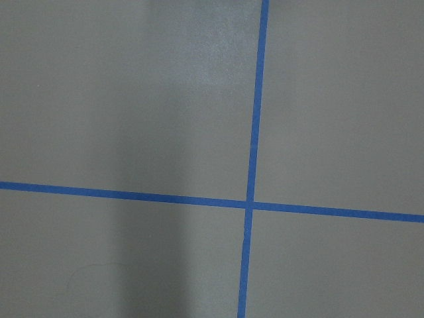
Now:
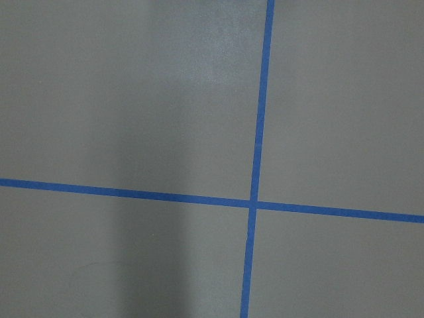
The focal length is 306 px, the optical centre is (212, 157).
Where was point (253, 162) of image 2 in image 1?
[249, 163]
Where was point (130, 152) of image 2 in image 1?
[127, 154]
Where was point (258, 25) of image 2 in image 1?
[253, 28]
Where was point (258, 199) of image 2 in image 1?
[254, 200]
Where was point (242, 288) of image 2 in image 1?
[239, 288]
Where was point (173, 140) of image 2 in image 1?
[169, 142]
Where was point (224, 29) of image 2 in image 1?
[219, 32]
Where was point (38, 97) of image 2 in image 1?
[36, 101]
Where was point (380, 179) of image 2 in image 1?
[376, 179]
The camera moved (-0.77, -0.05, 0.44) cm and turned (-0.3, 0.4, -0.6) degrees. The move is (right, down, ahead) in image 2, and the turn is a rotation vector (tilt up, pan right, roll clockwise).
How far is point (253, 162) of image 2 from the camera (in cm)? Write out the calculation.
Same point in image 1: (249, 163)
Lens distortion: small
Corrected for the turn = (249, 163) rotated by (0.3, -0.4, 0.6) degrees = (247, 162)
Disparity in x = 247 − 253 = -6 px, too small to triangulate
Depth ≈ 40.7 cm
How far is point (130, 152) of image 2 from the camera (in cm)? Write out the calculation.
Same point in image 1: (127, 154)
Lens distortion: small
Corrected for the turn = (127, 154) rotated by (0.3, -0.4, 0.6) degrees = (125, 151)
Disparity in x = 125 − 130 = -5 px, too small to triangulate
Depth ≈ 40.6 cm
